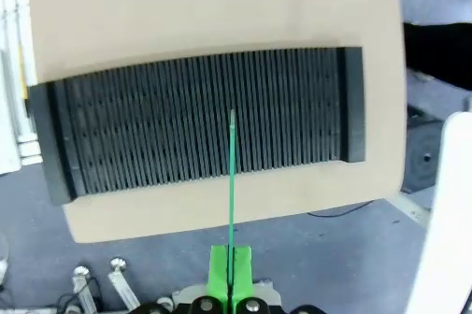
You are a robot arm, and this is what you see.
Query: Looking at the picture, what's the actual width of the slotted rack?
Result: 17.7 cm
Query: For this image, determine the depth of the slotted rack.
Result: 46.0 cm
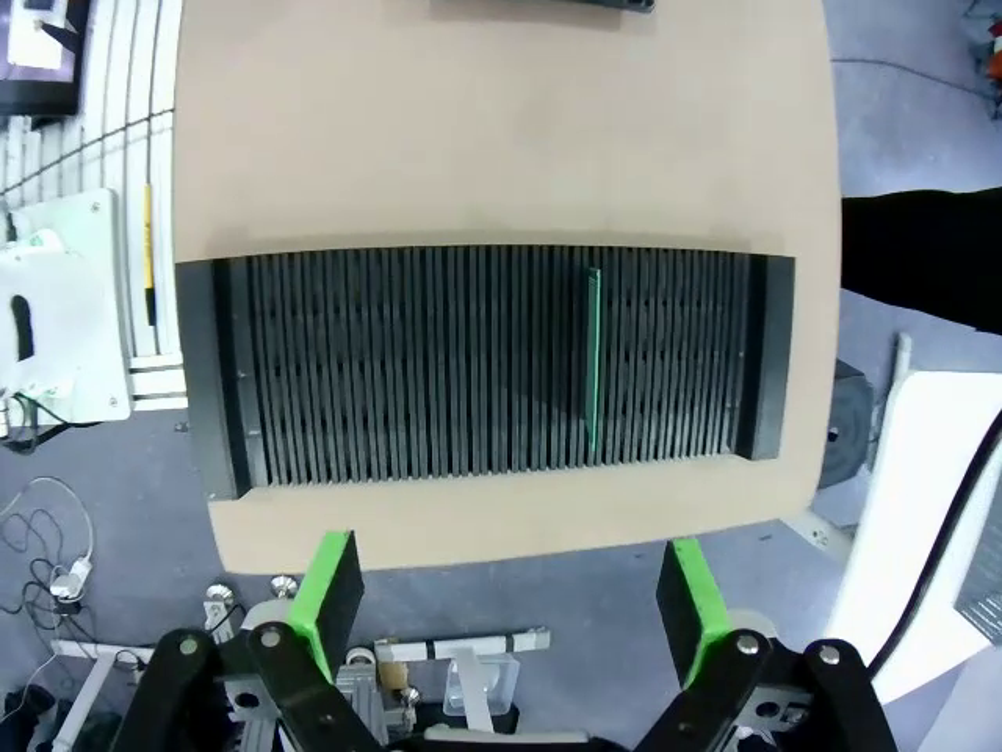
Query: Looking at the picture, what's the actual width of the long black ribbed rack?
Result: 17.7 cm
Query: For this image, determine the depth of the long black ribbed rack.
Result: 40.9 cm
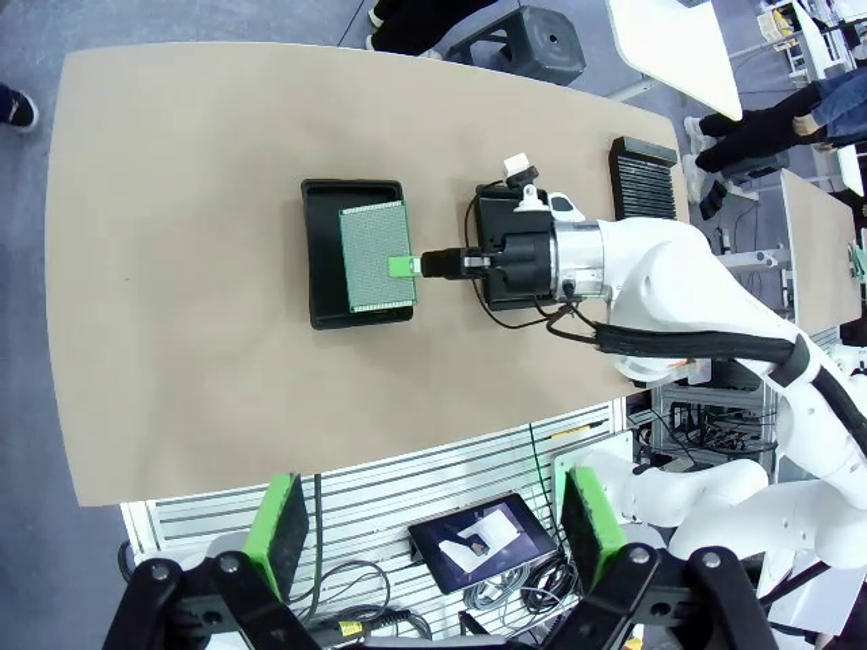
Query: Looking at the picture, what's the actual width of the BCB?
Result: 7.7 cm
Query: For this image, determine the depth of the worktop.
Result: 53.6 cm
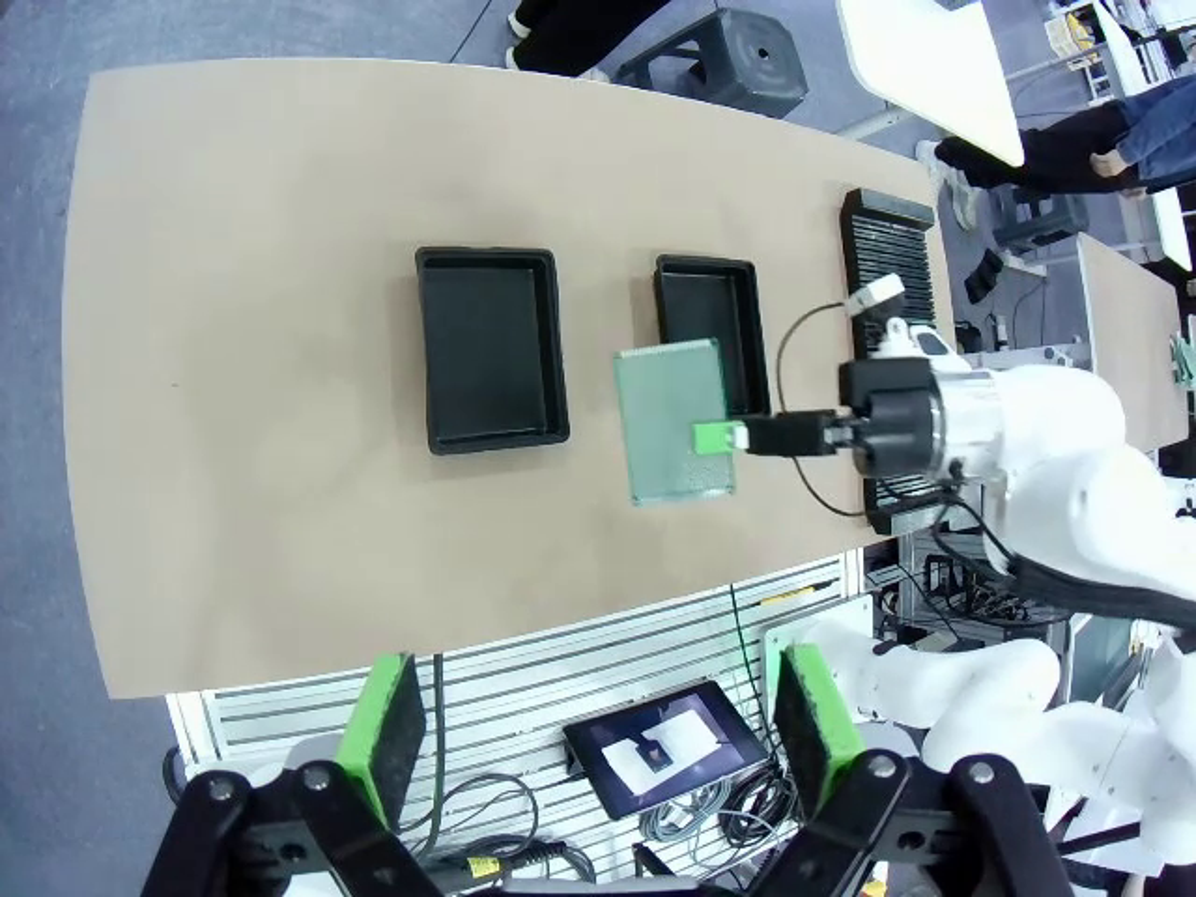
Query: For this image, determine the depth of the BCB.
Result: 51.4 cm
